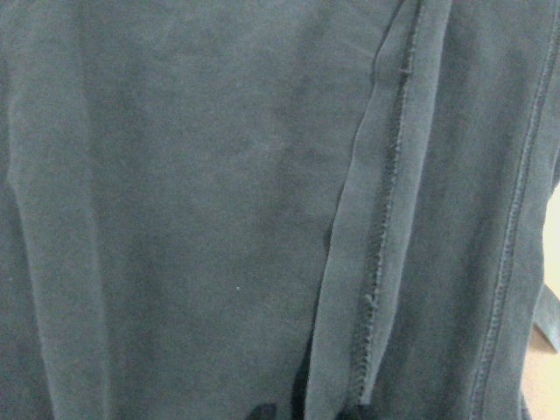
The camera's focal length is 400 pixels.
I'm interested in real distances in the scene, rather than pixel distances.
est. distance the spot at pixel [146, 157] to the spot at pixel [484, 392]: 17.4 centimetres
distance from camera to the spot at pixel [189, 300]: 16.5 centimetres
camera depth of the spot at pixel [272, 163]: 18.5 centimetres
